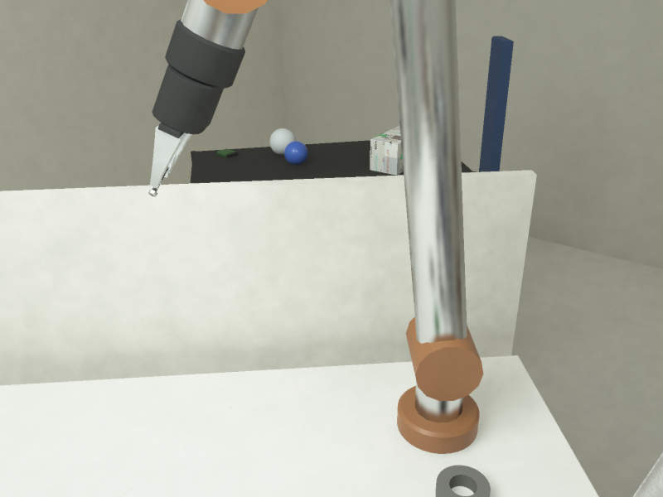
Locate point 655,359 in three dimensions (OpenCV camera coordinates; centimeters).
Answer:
(113.9, 39.0, 218.8)

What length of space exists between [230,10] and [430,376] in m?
0.463

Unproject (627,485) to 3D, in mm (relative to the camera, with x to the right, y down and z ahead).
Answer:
(804, 645, 1687)

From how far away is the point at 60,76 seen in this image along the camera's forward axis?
2503 mm

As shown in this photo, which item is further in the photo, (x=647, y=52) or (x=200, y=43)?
(x=647, y=52)

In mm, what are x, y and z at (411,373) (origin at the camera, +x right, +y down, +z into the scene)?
(121, 190, 942)

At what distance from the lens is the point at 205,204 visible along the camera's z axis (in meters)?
0.881

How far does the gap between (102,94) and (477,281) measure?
7.261 ft

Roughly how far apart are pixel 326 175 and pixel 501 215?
1.922 ft

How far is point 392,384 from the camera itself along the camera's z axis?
3.017 ft

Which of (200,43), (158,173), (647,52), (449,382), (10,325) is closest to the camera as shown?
(200,43)

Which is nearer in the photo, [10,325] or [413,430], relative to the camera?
[413,430]

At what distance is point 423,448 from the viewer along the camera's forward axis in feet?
2.603

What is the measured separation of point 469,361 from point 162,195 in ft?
1.542

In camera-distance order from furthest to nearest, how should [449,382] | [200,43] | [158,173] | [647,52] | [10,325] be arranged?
[647,52], [10,325], [449,382], [158,173], [200,43]

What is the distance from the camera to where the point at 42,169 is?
2.539m

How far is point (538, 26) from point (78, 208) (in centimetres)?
239.2

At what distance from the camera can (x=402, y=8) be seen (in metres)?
0.582

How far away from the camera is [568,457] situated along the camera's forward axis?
0.786m

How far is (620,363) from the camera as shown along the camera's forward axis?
217.0cm

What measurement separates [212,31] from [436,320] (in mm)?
398

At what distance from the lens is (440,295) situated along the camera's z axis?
711mm

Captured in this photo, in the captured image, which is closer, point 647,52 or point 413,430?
point 413,430
